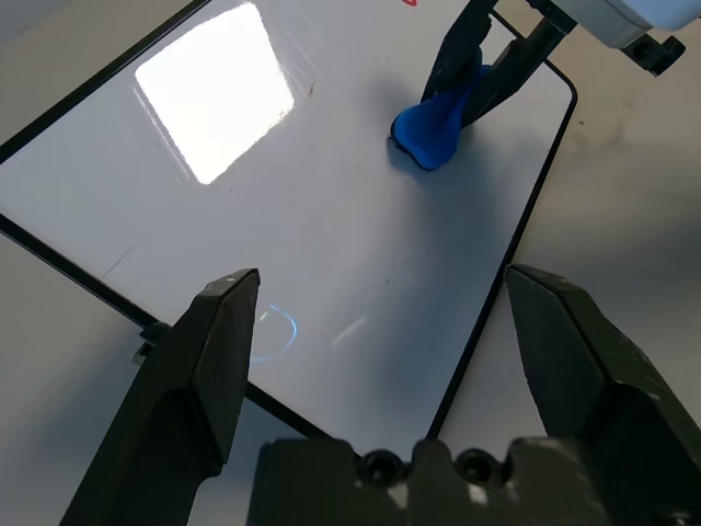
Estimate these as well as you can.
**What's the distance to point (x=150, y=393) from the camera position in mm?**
68 millimeters

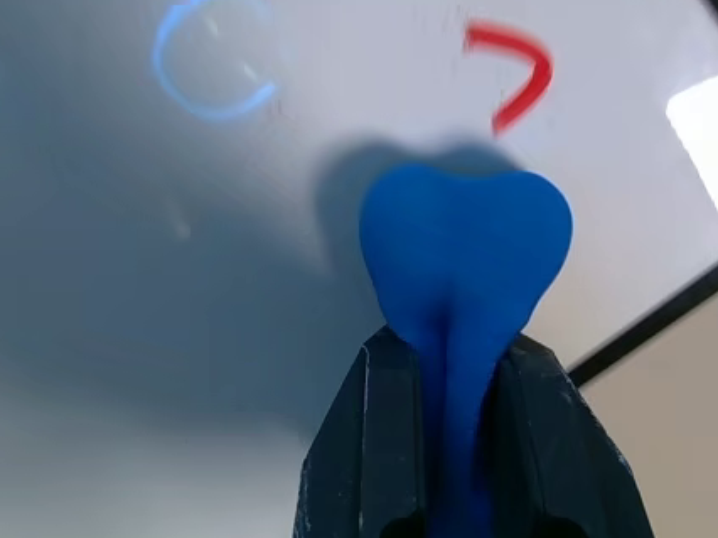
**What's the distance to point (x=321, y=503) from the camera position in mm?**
78 millimeters

